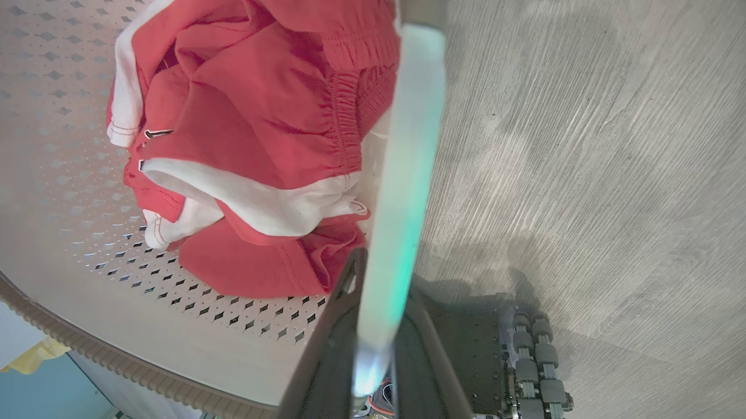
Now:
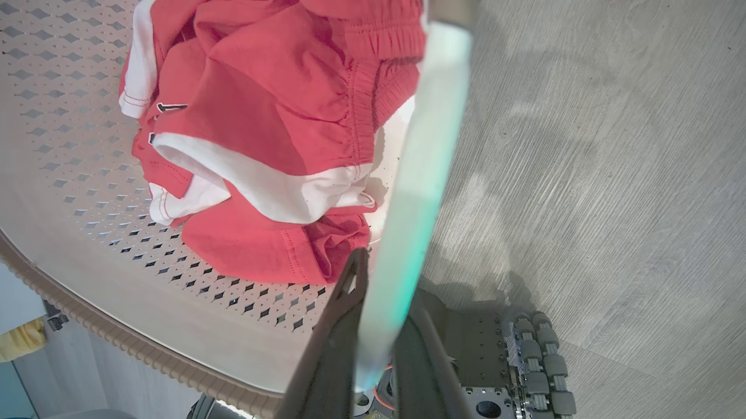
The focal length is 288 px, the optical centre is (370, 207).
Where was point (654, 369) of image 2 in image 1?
[672, 356]
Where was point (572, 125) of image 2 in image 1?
[579, 98]
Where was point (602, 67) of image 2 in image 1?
[621, 15]
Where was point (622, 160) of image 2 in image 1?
[646, 137]
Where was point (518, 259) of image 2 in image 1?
[518, 254]
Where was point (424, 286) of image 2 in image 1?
[418, 284]
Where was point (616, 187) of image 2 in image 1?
[636, 170]
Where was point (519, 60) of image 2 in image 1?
[507, 16]
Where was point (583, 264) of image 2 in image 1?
[593, 257]
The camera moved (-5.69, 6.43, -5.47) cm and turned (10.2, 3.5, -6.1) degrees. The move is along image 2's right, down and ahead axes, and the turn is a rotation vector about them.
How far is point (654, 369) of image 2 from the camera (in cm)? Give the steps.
Same point in image 1: (672, 356)
Lens distortion: too large to triangulate
Depth: about 38.3 cm
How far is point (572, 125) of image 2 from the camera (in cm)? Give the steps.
Same point in image 1: (579, 98)
Lens distortion: small
Corrected for the turn = (579, 98) rotated by (-10.2, -3.5, 6.1) degrees = (552, 176)
Parallax in y = 176 - 125 = 51 px
Pixels from centre = 176 - 207 = -31 px
Depth = (focal length * move down - pixels from centre * move ahead) / parallax = (288 * 6.43 - (-31) * (-5.47)) / 51 = (1851.84 - 169.57) / 51 = 1682.27 / 51 = 33.0 cm
